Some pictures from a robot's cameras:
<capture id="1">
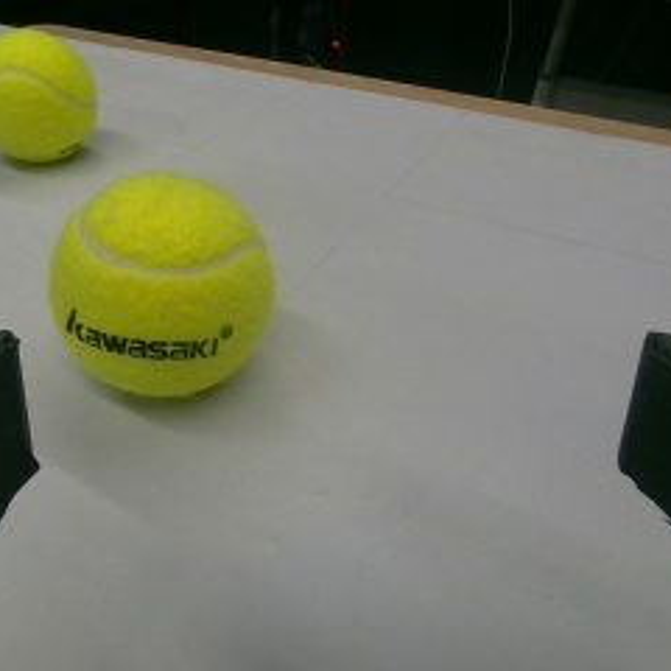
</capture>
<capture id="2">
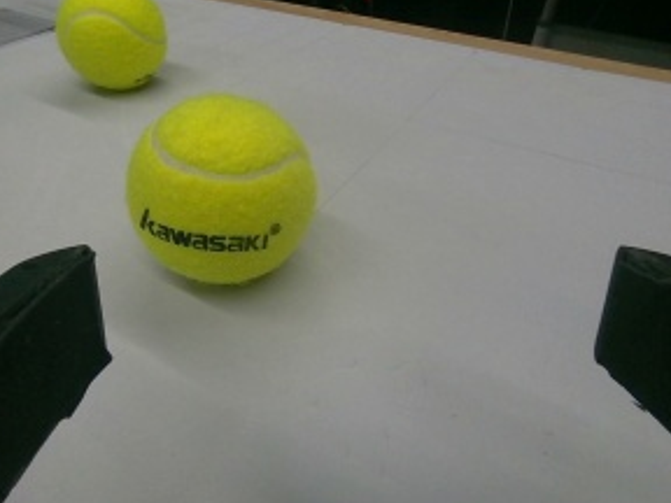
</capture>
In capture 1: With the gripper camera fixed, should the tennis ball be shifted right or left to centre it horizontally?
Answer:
right
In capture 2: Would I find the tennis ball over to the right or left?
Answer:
left
